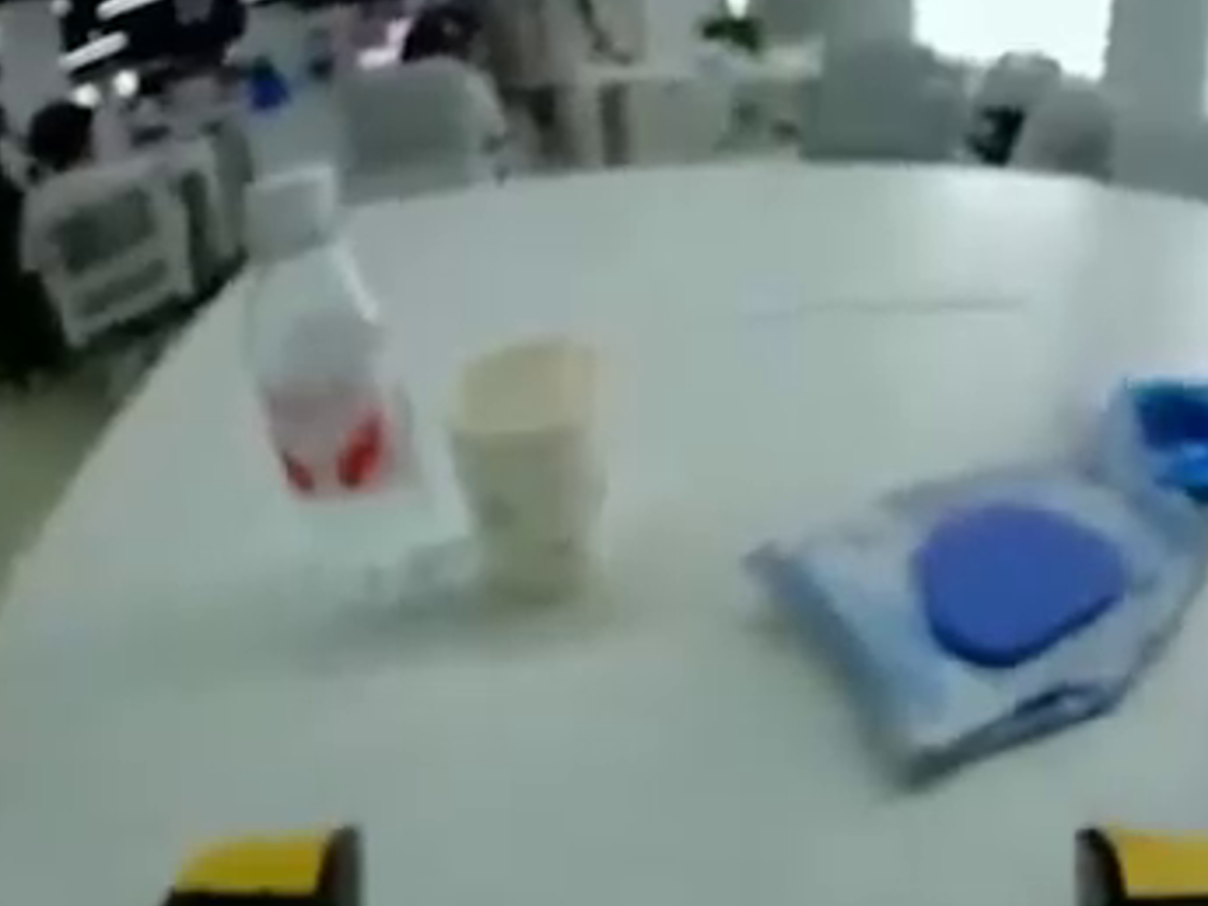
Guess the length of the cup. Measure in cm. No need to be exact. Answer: Around 10 cm.
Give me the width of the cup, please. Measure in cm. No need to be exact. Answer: Around 5 cm.
